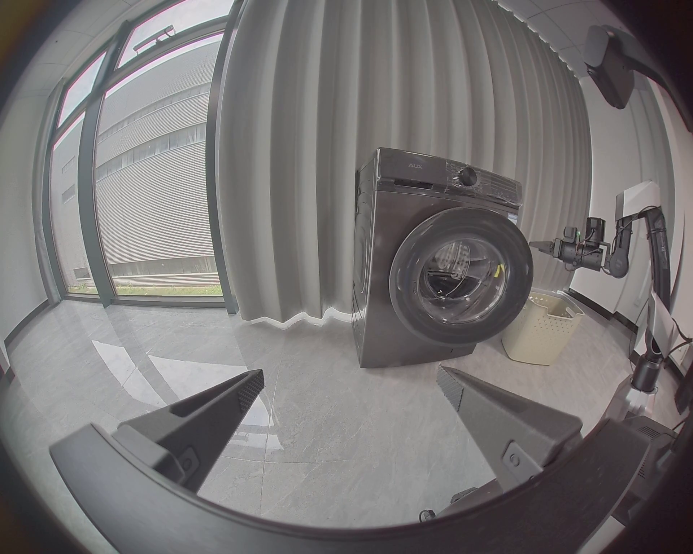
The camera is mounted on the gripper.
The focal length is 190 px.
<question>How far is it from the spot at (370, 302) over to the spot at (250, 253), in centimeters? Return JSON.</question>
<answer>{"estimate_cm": 67.5}</answer>
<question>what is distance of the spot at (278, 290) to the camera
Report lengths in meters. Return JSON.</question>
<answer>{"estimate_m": 0.960}</answer>
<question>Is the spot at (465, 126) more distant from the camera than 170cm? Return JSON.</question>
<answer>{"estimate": false}</answer>
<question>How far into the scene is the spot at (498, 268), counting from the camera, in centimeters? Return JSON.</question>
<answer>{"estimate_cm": 61.7}</answer>
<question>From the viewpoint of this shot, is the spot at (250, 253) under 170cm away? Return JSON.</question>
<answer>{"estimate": true}</answer>
